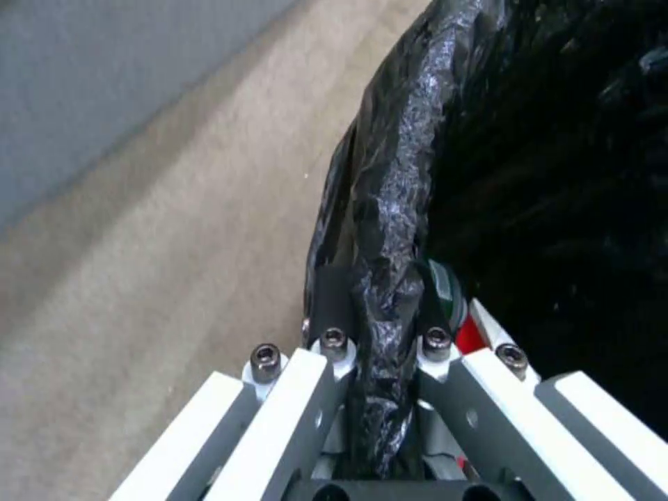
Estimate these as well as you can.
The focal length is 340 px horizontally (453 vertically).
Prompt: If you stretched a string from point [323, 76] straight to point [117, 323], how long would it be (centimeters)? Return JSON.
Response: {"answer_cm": 38.7}

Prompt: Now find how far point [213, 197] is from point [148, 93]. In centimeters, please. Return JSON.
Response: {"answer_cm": 12.1}

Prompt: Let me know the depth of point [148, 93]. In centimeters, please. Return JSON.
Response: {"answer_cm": 41.6}

